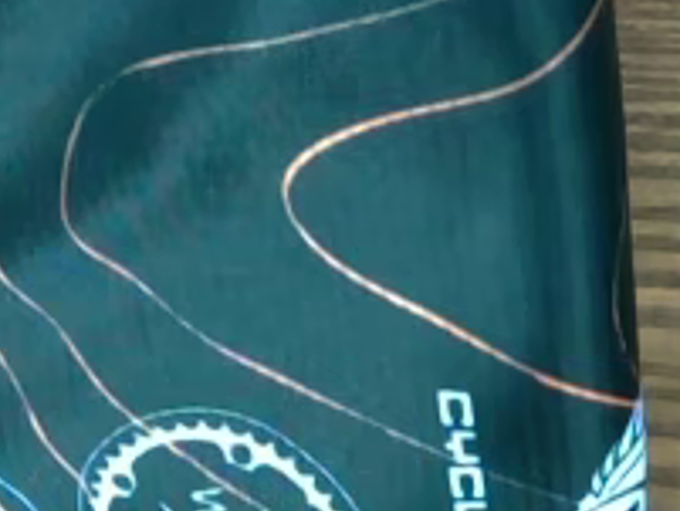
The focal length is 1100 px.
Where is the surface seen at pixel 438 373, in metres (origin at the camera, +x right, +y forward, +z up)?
(0.013, 0.141, -0.015)

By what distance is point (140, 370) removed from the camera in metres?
0.158

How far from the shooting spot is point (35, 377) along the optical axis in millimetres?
165

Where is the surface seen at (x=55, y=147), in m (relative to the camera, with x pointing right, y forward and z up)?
(-0.036, 0.143, 0.014)

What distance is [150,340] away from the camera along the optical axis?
15.4 cm

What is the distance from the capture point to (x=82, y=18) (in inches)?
5.22

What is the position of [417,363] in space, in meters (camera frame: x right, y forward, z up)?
(0.010, 0.142, -0.014)

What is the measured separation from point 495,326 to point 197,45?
0.049 m

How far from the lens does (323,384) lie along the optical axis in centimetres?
14.9

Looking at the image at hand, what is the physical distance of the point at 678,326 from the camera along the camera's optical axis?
0.138 metres

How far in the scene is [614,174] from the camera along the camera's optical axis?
12.2 cm

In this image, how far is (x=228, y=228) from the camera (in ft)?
0.463

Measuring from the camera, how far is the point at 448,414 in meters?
0.144
